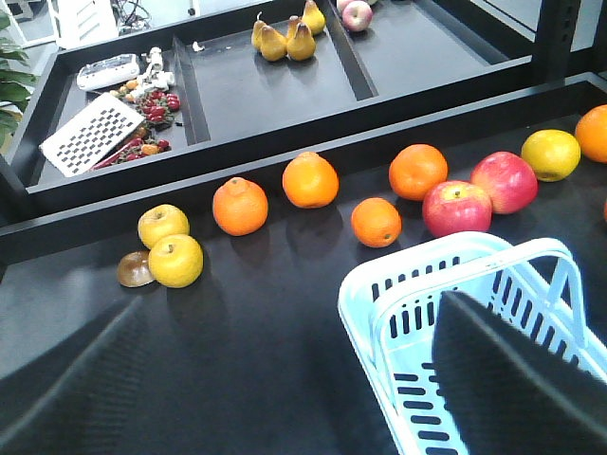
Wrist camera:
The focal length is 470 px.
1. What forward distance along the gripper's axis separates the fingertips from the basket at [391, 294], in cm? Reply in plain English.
Measured along the approach axis, the fingertips are short of the basket at [391, 294] by 21.1 cm.
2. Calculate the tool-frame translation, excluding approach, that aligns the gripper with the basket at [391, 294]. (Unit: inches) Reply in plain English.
To center the basket at [391, 294] on the tool axis, the gripper moves 3.1 in to the right and 4.9 in down.
